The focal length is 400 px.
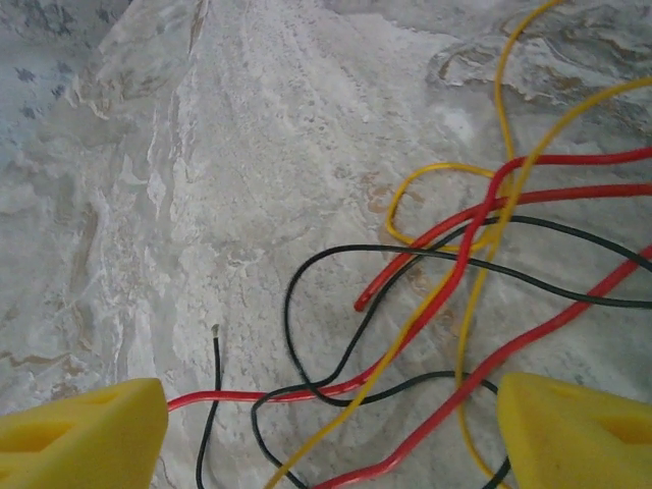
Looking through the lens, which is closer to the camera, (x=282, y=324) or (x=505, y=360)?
(x=505, y=360)

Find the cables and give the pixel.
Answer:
(458, 275)

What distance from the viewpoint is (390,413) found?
0.120 meters

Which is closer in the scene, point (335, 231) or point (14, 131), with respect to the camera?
point (335, 231)

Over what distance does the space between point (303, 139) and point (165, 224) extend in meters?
0.084

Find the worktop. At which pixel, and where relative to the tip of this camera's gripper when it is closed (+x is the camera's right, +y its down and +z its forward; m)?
(204, 153), offset (-0.066, -0.084, 0.115)

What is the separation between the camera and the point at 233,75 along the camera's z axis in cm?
22.2

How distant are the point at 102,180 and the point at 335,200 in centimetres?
17.1

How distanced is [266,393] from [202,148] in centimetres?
13.4

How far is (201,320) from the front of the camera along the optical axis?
16.8cm

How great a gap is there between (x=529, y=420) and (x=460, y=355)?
0.035 metres

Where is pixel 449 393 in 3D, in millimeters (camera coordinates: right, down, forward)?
(35, 43, 115)

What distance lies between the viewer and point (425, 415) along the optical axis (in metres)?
0.116

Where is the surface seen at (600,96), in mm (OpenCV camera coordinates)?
(86, -47, 124)

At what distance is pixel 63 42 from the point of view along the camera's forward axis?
362 mm

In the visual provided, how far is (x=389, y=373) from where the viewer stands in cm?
12.5

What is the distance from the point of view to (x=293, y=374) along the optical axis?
140 millimetres

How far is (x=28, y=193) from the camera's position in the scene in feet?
0.954

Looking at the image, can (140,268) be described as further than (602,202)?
Yes
